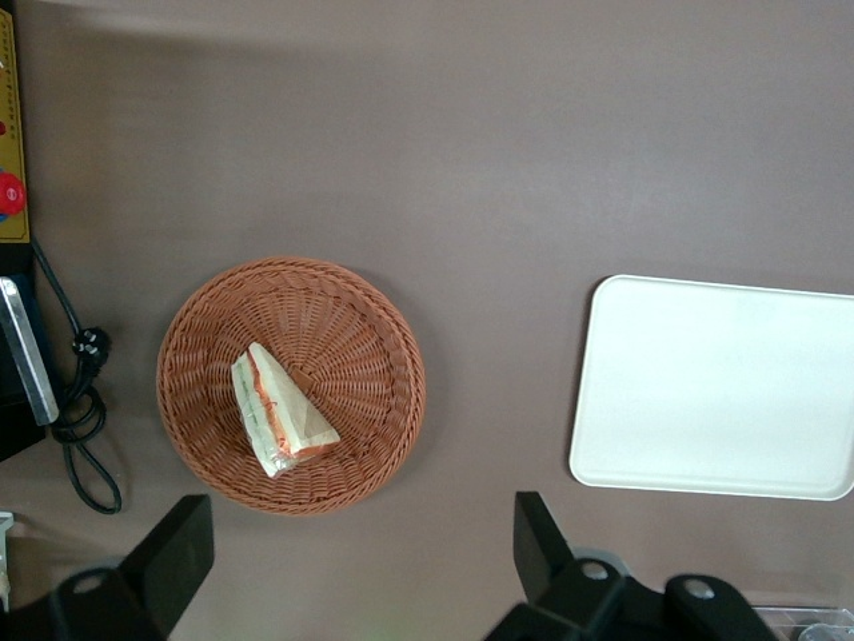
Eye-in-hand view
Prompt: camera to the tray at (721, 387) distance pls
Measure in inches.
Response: 25.2 inches

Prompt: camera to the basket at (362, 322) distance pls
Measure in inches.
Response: 23.4 inches

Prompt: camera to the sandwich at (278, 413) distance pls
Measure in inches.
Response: 20.6 inches

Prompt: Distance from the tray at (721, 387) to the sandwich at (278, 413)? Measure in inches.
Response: 20.8 inches

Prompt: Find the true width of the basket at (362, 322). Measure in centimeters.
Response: 29.0 centimeters

